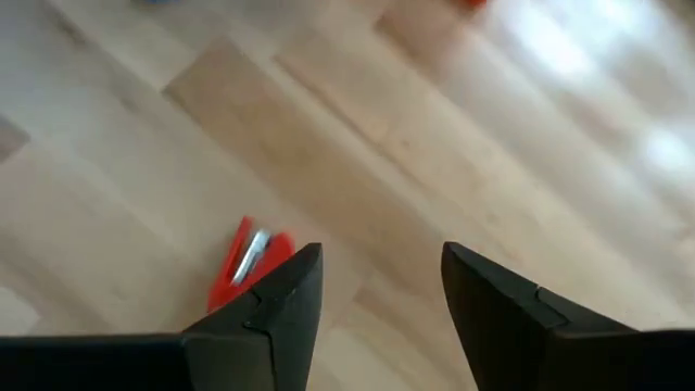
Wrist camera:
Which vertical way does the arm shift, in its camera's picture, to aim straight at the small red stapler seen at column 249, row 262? down
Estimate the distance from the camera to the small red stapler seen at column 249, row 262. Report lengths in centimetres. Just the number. 13.7
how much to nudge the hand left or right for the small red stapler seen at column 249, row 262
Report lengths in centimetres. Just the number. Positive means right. -5.2
